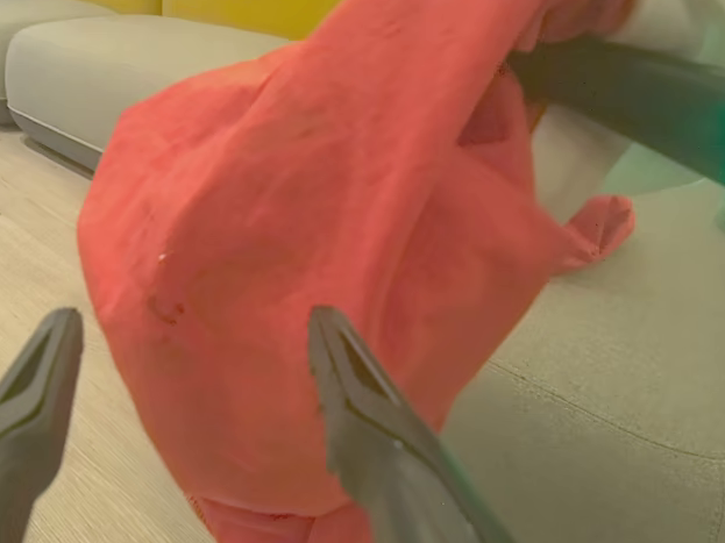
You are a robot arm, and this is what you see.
> Please tell me the depth of the spot at column 83, row 41 as seen from the camera. Tell me briefly.
Its depth is about 132.5 centimeters.
> How far is the yellow-backed sofa located at column 75, row 52 from me, looking through this camera? Tell me briefly.
131.1 centimeters from the camera.
> How far from the camera would you say the spot at column 116, row 478 is? Tell me briefly.
Roughly 68.9 centimeters.
> Need the closer of the spot at column 562, row 394 and the spot at column 129, row 55 to the camera. Tell me briefly.
the spot at column 562, row 394
> closer to camera: the spot at column 713, row 522 or the spot at column 78, row 526? Tell me briefly.
The spot at column 713, row 522 sits closer.
